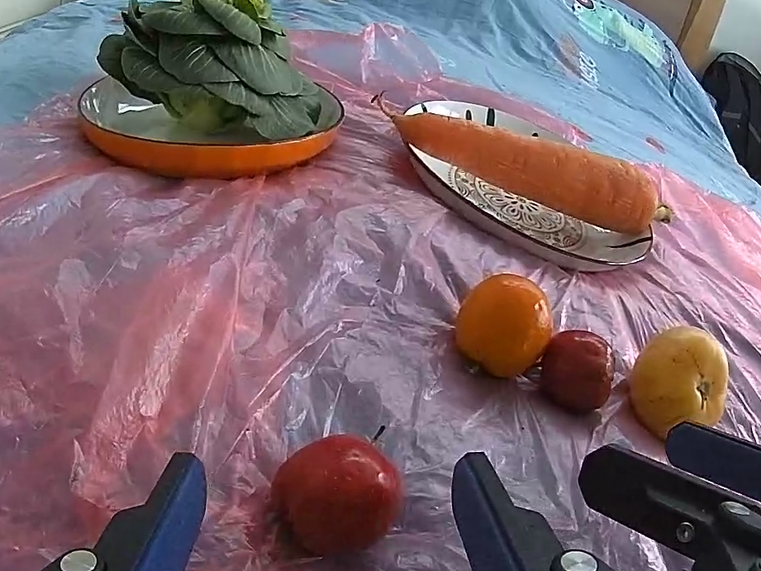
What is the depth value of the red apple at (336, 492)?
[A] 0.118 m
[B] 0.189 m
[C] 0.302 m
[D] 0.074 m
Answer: A
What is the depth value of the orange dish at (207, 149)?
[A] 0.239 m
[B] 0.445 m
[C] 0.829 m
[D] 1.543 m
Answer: A
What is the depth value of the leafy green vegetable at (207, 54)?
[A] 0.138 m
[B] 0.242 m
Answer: B
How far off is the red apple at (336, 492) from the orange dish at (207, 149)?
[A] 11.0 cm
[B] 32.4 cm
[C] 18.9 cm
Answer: C
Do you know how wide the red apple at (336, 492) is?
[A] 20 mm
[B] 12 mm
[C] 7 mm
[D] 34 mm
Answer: D
